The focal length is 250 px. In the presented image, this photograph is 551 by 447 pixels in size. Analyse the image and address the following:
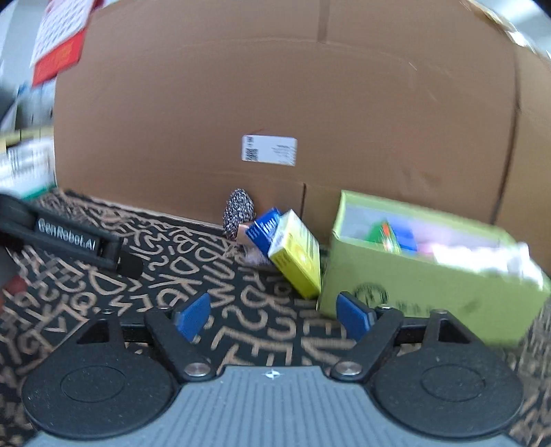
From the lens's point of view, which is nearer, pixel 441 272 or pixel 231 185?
pixel 441 272

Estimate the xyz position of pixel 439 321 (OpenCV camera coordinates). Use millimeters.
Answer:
(60, 32, 74)

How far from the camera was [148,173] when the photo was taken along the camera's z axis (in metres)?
0.419

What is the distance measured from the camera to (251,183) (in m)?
0.383

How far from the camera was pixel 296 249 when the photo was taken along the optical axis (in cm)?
25.5

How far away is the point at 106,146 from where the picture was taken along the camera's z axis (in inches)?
16.59

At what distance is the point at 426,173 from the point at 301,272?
24.2 cm

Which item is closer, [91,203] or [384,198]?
[384,198]

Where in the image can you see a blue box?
(263, 229)

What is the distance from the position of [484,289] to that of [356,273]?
0.132m

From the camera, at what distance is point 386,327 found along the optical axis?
75mm

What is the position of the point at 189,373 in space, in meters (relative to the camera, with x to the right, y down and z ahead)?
(-0.020, 0.034, 0.053)

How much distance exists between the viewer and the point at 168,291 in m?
0.246

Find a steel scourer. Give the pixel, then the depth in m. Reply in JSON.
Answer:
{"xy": [238, 215], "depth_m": 0.365}

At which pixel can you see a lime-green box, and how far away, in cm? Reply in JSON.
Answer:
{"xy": [430, 285], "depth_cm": 19.3}

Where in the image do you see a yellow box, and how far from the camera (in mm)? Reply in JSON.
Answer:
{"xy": [296, 256], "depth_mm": 245}

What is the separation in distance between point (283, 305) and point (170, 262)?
0.148 meters

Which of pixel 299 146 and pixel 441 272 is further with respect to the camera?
pixel 299 146

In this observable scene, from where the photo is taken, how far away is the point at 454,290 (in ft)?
0.610

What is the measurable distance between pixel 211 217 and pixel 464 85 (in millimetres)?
461

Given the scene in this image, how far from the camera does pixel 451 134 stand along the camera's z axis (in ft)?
0.929
